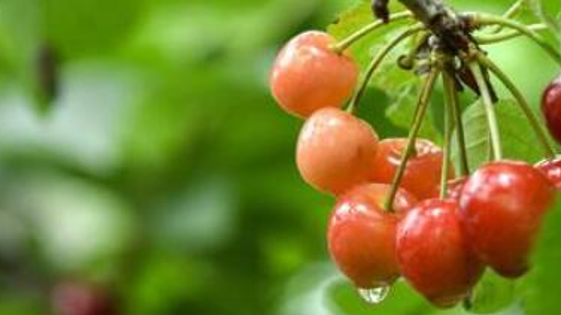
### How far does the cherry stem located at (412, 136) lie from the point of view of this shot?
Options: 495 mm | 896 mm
495 mm

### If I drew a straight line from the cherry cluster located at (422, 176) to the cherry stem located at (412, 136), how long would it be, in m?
0.018 m

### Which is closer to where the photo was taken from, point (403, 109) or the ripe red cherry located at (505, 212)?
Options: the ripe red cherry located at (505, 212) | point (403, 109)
the ripe red cherry located at (505, 212)

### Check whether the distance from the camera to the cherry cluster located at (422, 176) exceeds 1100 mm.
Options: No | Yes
No

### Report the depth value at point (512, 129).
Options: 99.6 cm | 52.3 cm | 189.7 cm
52.3 cm

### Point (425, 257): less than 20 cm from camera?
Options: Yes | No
No

